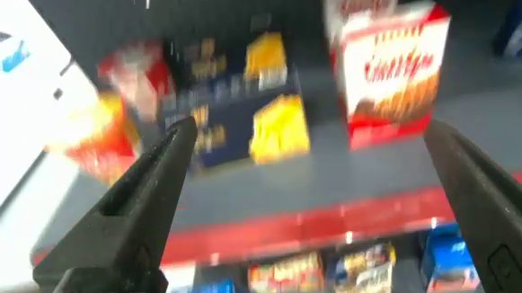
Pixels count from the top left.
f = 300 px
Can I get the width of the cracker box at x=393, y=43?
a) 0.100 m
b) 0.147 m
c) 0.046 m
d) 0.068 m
a) 0.100 m
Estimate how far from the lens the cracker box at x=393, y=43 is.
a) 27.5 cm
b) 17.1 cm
a) 27.5 cm
